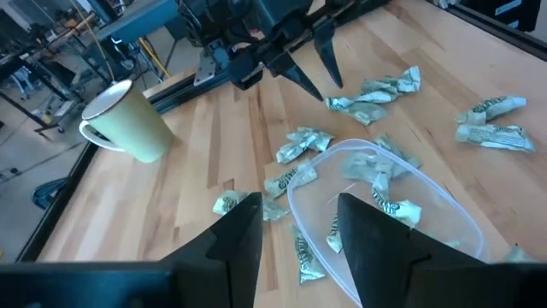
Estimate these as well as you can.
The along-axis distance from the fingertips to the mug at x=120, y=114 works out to 0.309 m.
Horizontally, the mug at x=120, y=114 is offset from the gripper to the left.
